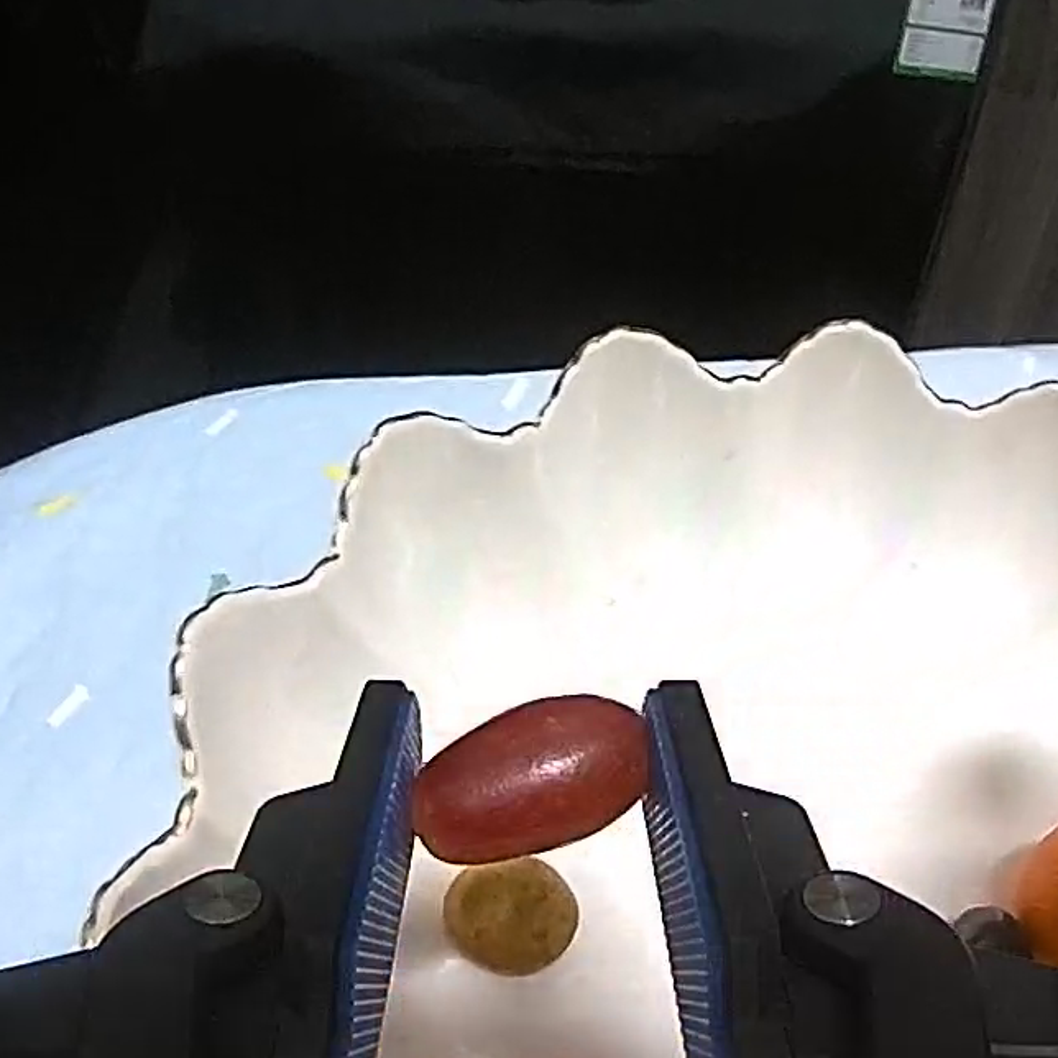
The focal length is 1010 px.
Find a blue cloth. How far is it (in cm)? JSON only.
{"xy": [46, 602], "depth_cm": 26.6}
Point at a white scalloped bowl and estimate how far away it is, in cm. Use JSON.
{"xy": [869, 521], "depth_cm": 25.6}
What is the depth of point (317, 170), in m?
0.45
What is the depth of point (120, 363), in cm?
52.3
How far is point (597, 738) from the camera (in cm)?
11.3
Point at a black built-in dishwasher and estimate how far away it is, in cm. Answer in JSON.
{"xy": [411, 59], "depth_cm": 40.9}
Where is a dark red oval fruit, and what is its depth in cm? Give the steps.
Location: (531, 792)
Edge pixels: (509, 710), (552, 850)
Size in the image = √((552 - 509)² + (850 - 710)²) = 146 px
True size ≈ 1.7 cm
Depth = focal length × true size / size in the image = 1010 × 1.7 / 146 = 11.8 cm
